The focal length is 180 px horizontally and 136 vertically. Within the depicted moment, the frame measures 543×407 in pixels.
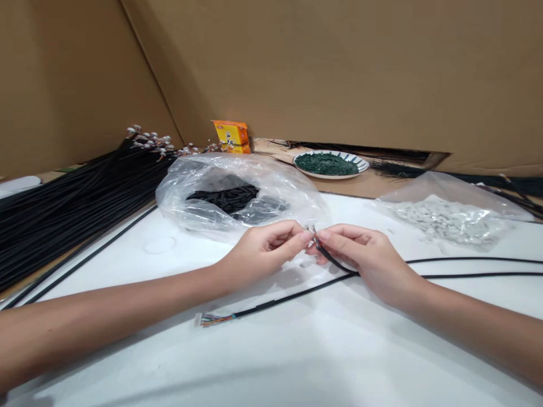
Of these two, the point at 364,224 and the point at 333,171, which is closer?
the point at 364,224

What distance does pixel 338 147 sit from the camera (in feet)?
1.81

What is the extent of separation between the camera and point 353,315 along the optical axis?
0.17 m

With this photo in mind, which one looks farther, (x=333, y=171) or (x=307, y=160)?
(x=307, y=160)

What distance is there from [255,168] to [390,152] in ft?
1.53

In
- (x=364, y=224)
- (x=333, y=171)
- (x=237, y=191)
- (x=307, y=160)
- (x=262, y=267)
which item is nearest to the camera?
(x=262, y=267)

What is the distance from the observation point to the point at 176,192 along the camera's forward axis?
0.844ft

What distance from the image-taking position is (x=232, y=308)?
7.22 inches

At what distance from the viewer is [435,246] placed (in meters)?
0.23

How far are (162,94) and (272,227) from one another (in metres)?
0.59

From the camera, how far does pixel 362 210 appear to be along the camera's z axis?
30.6cm

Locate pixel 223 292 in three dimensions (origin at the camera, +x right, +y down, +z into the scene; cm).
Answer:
(-4.5, 11.1, 16.8)

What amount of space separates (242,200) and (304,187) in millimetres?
119

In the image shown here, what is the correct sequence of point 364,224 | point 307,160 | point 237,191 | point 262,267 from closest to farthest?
point 262,267
point 364,224
point 237,191
point 307,160

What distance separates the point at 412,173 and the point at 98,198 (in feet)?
2.08

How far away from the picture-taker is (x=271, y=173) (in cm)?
26.7

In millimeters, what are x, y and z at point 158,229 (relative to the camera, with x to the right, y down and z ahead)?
(-174, 55, 292)

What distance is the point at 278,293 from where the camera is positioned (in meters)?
0.19

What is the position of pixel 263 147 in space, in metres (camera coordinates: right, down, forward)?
(-0.024, -0.237, 0.582)

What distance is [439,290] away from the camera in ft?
0.45

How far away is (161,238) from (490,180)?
0.67m

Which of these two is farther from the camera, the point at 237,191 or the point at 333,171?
the point at 333,171

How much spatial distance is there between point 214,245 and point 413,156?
1.879 ft
